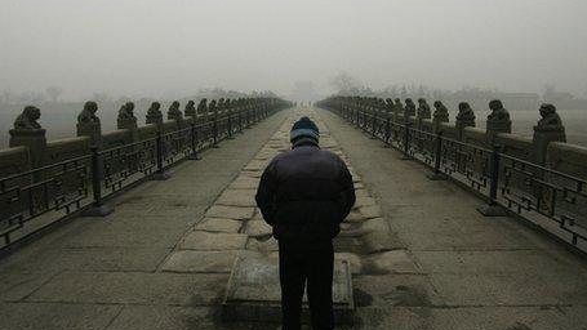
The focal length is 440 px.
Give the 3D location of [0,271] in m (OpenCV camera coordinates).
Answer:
(-3.09, 1.12, 4.78)

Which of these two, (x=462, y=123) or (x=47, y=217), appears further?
(x=462, y=123)

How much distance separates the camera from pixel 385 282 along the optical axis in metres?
4.40

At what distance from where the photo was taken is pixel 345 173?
10.4 ft

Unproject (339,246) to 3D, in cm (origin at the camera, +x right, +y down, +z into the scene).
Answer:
(57, 100, 549)

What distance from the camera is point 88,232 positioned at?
20.1 feet

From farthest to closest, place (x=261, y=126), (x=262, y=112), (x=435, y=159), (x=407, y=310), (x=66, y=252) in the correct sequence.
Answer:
(x=262, y=112)
(x=261, y=126)
(x=435, y=159)
(x=66, y=252)
(x=407, y=310)

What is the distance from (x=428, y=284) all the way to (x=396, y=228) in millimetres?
1851

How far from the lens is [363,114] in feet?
73.1

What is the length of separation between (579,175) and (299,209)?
5292mm

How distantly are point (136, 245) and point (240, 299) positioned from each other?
247 centimetres

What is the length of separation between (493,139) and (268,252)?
5879 millimetres

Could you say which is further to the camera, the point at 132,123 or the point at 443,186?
the point at 132,123

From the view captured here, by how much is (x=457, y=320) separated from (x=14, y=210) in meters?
6.48

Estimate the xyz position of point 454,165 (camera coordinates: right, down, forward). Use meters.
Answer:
(3.49, 0.01, 9.56)

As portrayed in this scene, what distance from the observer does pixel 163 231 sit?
20.3ft

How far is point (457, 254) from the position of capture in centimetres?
518

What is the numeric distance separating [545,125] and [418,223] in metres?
2.80

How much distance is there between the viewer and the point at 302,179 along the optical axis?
3.01m

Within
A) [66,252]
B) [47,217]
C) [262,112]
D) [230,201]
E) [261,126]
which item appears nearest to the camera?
[66,252]

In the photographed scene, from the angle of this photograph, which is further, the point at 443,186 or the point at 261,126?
the point at 261,126

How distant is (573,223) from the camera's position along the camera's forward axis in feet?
16.9

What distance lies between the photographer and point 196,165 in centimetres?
1200
